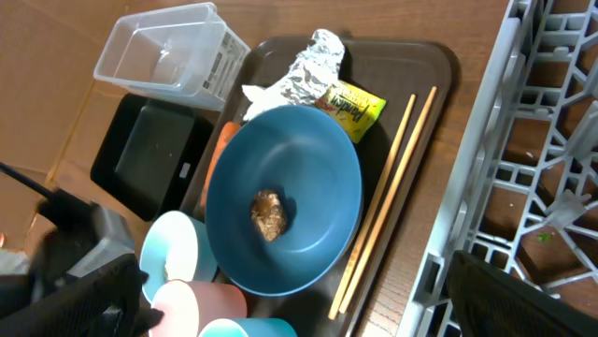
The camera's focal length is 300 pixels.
The gripper is, relative to the pink cup located at 193,302 in this image, on the right.
Horizontal side of the brown food scrap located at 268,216 where the fingertips appear: right
For the brown food scrap to get to the black tray located at 397,69, it must be dragged across the image to the right.
Carrying the light-blue cup located at 175,241 to the brown food scrap means a horizontal move to the right in the frame.
